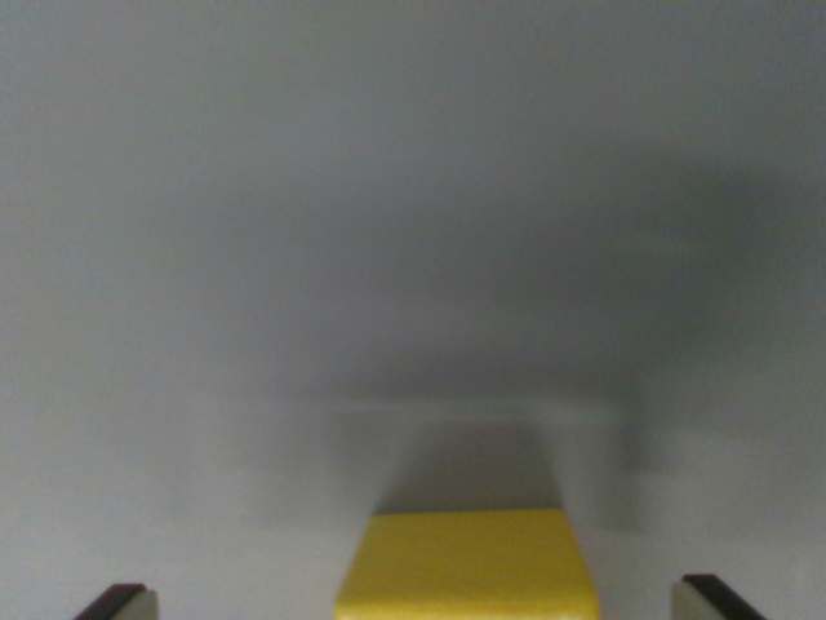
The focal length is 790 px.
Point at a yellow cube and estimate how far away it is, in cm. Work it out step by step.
Location: (500, 565)
Opposite edges: (352, 564), (584, 564)
Apparent size = 584 - 352 = 232 px
Real size ≈ 4.2 cm
Depth = focal length * real size / apparent size = 790 * 4.2 / 232 = 14.3 cm
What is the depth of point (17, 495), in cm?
17.7
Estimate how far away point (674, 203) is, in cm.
16.5
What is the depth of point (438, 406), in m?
0.171
